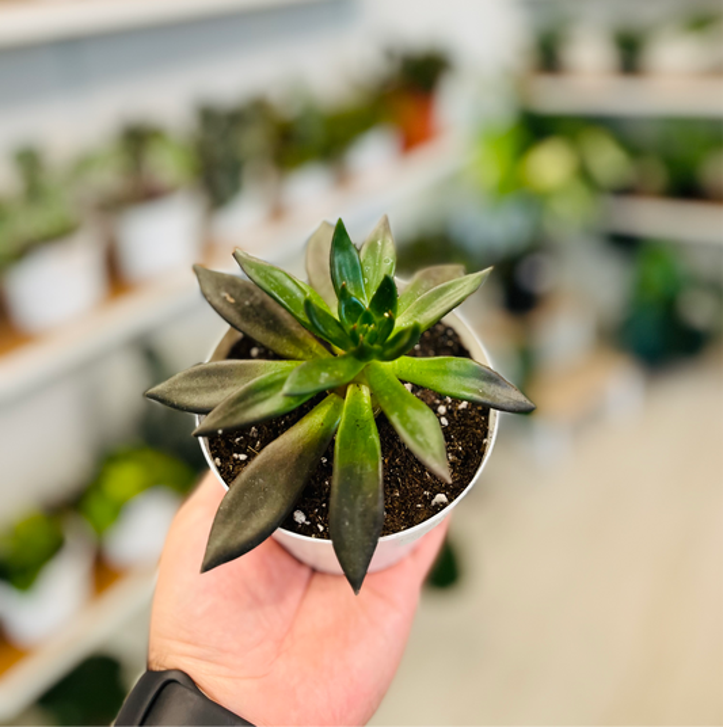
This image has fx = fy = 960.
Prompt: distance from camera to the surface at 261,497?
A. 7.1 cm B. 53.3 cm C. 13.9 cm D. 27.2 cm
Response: D

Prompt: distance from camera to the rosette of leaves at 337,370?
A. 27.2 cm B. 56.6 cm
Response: A

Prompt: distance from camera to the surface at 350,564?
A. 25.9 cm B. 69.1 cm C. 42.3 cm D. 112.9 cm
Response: A

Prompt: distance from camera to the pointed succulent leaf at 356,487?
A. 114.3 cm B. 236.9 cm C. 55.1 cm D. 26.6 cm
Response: D

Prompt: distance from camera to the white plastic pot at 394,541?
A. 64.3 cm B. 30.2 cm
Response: B

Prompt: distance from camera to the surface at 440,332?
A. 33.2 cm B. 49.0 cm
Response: A

